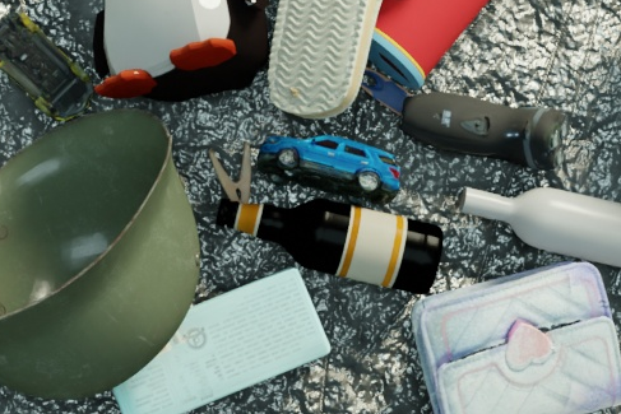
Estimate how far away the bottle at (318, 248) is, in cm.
95.2
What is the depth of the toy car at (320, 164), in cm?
96.2
